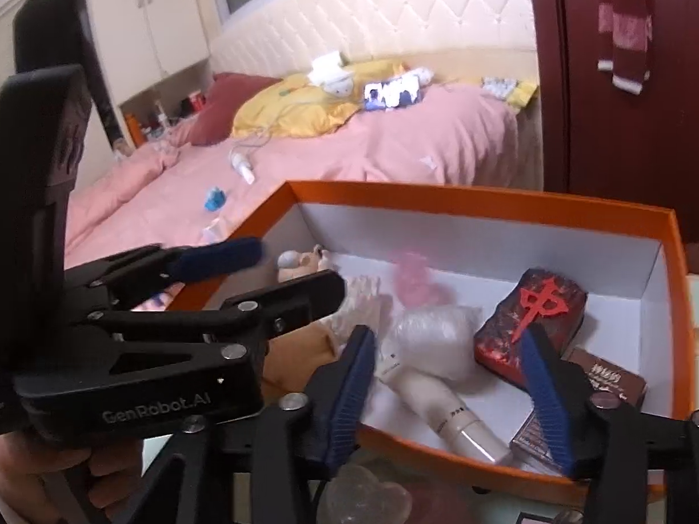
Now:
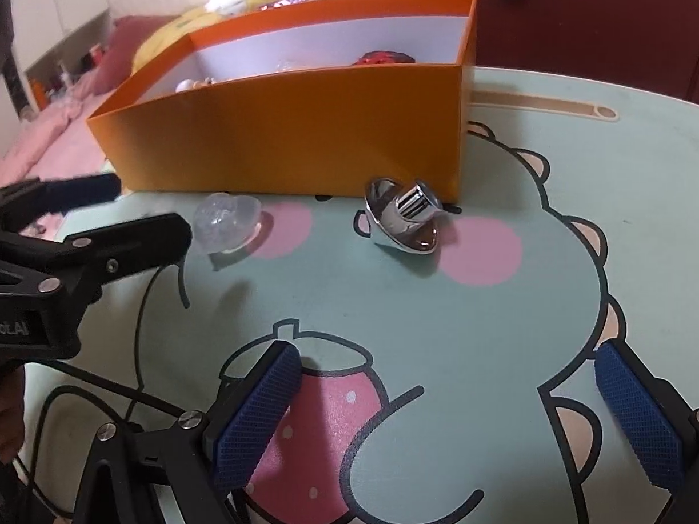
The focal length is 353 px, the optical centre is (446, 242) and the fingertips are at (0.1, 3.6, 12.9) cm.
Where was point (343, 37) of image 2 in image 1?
[492, 240]
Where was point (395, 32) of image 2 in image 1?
[562, 246]
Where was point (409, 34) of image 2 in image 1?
[580, 251]
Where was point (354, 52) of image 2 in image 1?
[509, 262]
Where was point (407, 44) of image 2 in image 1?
[576, 264]
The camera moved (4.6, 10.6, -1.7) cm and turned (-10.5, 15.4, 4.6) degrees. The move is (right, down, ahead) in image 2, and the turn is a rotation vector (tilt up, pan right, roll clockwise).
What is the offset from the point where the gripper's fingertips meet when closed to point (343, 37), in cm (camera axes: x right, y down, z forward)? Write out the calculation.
Match in image 1: (492, 240)
Lens distortion: too large to triangulate
Depth ≈ 20.7 cm
Right of the camera ≈ -7.2 cm
Down from the camera ≈ -14.2 cm
Offset = (right, down, depth) - fingertips = (-7.2, -14.2, 20.7) - (0.1, 3.6, 12.9) = (-7.3, -17.8, 7.8) cm
Between the fingers? no
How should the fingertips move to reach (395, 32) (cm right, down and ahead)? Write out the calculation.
Match in image 1: (562, 246)
Lens distortion: too large to triangulate
Depth ≈ 20.4 cm
Right of the camera ≈ -3.4 cm
Down from the camera ≈ -14.0 cm
Offset = (right, down, depth) - fingertips = (-3.4, -14.0, 20.4) - (0.1, 3.6, 12.9) = (-3.5, -17.6, 7.5) cm
Between the fingers? no
